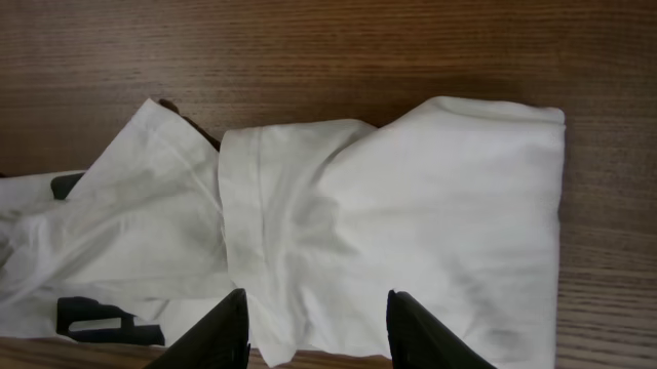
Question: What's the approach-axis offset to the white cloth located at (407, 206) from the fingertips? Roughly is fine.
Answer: Roughly 9 centimetres.

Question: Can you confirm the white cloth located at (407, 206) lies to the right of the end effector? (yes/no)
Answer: yes

